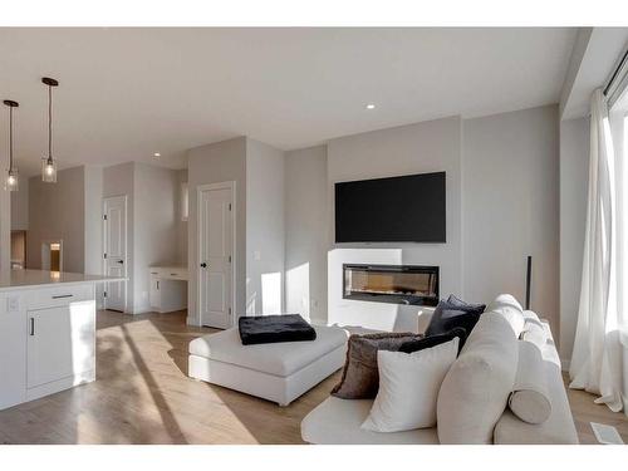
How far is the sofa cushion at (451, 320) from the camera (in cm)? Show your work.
Edges: (424, 334), (485, 306)
True size ≈ 46.3 cm
Size in pixels = √((485 - 424)² + (334 - 306)²) = 67 px
Focal length ≈ 340 px
Depth = focal length · true size / size in pixels = 340 · 46.3 / 67 = 235.0 cm
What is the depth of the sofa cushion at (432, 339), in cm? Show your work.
Edges: (403, 343), (464, 344)
True size ≈ 29.4 cm
Size in pixels = √((464 - 403)² + (344 - 343)²) = 61 px
Depth = focal length · true size / size in pixels = 340 · 29.4 / 61 = 163.9 cm
